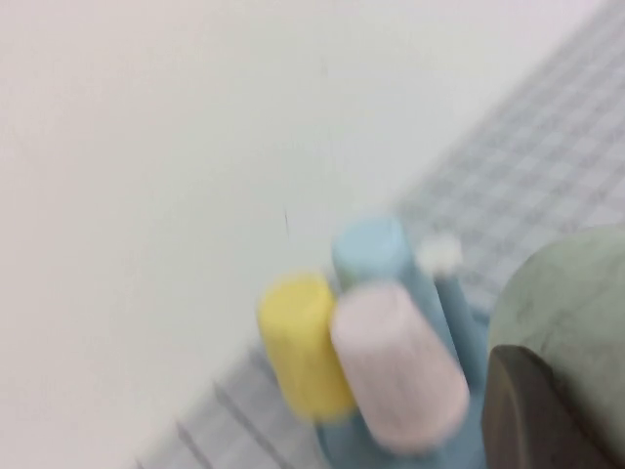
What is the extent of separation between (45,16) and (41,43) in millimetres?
17

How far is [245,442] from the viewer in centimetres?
51.8

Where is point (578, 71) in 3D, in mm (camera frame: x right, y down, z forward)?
(338, -215, 767)

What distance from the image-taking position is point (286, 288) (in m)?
0.426

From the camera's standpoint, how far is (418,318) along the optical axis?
37.2cm

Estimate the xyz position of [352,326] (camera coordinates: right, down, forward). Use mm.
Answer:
(24, 55, 376)

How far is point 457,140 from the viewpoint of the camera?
710mm

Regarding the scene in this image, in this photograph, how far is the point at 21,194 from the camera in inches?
16.15

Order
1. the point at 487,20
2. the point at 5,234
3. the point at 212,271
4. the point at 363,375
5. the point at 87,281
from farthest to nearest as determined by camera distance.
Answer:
the point at 487,20, the point at 212,271, the point at 87,281, the point at 5,234, the point at 363,375

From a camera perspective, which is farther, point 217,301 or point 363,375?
point 217,301

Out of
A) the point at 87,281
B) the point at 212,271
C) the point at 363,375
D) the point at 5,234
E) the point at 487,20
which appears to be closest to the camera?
the point at 363,375

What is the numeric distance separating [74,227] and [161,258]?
0.246 feet

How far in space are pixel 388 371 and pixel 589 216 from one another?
318mm

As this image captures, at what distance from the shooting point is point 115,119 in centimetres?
43.5

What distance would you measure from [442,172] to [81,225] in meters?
0.433

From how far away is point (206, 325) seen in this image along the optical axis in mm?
533

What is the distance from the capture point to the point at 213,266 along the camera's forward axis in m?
0.521

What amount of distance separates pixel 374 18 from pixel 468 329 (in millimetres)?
321

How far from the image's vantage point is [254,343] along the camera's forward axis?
57.4cm

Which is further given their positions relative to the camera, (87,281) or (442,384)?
(87,281)

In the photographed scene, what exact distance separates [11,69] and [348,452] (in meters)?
0.362

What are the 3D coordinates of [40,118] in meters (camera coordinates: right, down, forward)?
(-0.184, -0.081, 0.403)

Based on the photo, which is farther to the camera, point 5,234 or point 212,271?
point 212,271
